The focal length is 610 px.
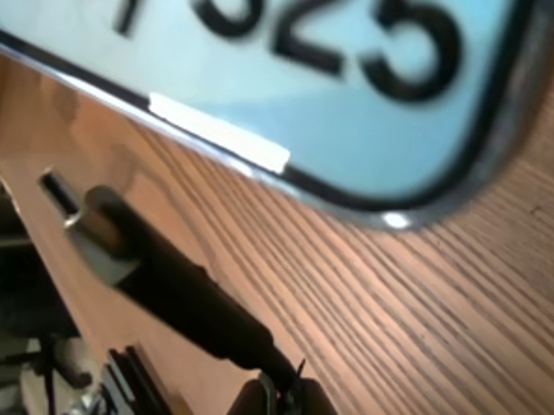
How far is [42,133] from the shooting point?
59.6 cm

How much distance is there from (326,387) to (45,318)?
2094 mm

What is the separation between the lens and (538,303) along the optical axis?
21.7 centimetres

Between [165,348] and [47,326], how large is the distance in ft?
6.50

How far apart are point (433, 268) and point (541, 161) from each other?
63 mm

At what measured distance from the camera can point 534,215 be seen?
8.53 inches

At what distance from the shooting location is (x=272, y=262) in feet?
1.08

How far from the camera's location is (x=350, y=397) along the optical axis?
0.29 metres

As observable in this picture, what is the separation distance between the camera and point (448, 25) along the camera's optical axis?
0.03m

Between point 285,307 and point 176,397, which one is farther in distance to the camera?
point 176,397

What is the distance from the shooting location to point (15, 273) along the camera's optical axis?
2.18 metres

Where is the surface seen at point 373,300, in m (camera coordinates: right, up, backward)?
(0.044, -0.042, -0.277)

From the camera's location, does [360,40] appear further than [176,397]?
No

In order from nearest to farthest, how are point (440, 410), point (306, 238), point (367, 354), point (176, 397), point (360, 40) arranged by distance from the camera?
1. point (360, 40)
2. point (440, 410)
3. point (367, 354)
4. point (306, 238)
5. point (176, 397)

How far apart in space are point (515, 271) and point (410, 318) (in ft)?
0.18

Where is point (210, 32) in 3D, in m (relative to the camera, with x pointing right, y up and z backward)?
(-0.004, 0.011, -0.039)

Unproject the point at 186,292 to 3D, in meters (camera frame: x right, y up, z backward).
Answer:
(-0.012, -0.011, -0.083)

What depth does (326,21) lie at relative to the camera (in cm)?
3.4

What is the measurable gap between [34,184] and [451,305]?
19.41 inches

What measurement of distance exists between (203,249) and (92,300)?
0.584ft

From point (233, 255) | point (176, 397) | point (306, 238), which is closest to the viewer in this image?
point (306, 238)

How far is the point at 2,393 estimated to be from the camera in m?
2.66

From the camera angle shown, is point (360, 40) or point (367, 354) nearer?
point (360, 40)
